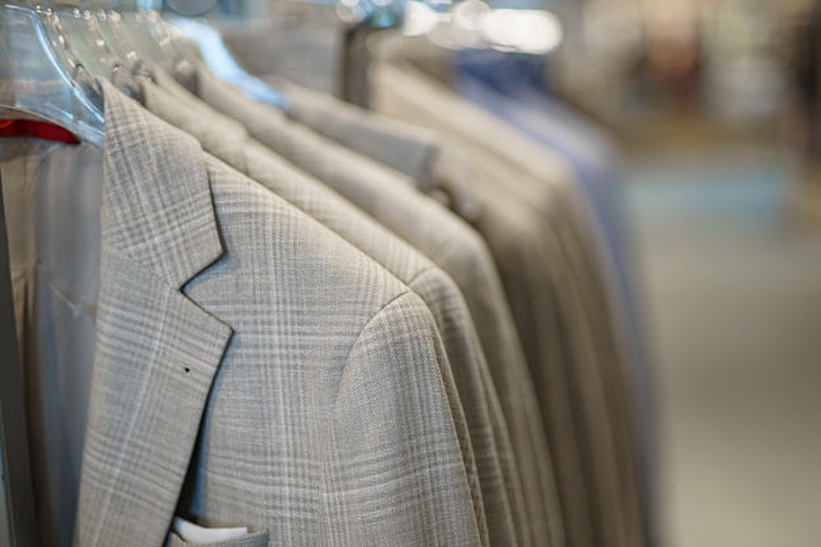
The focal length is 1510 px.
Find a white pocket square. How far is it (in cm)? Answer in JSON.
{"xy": [206, 533], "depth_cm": 128.7}
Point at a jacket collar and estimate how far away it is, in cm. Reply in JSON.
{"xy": [156, 194], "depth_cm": 125.4}
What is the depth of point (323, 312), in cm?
123.3
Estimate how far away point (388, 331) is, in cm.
121.2
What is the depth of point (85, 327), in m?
1.37
